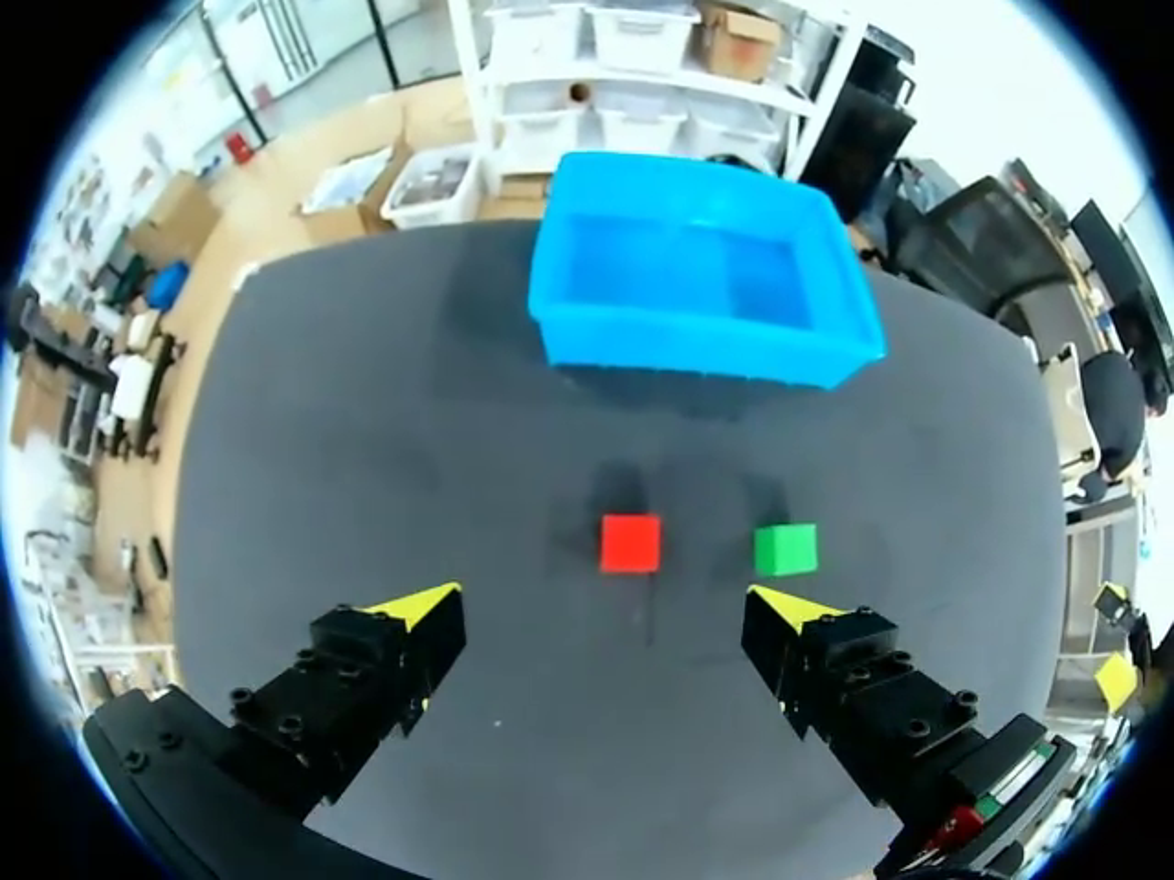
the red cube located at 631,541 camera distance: 21 centimeters.
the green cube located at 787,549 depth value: 21 centimeters.
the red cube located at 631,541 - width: 3 centimeters.
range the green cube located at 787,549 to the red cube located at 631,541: 9 centimeters.
